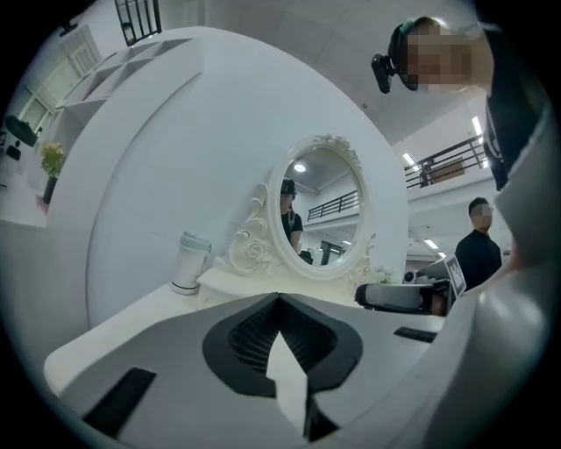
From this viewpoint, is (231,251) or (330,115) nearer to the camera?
(231,251)

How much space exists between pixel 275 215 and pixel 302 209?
0.154 m

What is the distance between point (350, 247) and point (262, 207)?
1.511 feet

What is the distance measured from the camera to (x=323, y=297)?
0.468 metres

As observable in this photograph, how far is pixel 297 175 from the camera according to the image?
56.4 cm

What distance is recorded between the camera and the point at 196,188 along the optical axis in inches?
17.67

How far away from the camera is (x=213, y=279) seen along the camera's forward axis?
0.301 m

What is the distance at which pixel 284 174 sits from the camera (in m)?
0.497

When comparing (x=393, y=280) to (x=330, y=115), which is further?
(x=330, y=115)

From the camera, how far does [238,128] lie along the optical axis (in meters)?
0.529

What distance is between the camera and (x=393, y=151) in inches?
39.00

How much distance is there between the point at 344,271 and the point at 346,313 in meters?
0.536

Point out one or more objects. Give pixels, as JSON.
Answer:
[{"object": "tabletop", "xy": [131, 325]}, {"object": "mirror", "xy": [321, 210]}]

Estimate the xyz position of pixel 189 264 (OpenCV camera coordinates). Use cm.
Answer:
(-25.7, 11.4, 32.3)

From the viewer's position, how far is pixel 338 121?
0.744m

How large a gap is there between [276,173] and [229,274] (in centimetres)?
39.6

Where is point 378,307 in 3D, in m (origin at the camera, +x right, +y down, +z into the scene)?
(0.108, 0.092, 0.112)

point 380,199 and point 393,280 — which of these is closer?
point 393,280
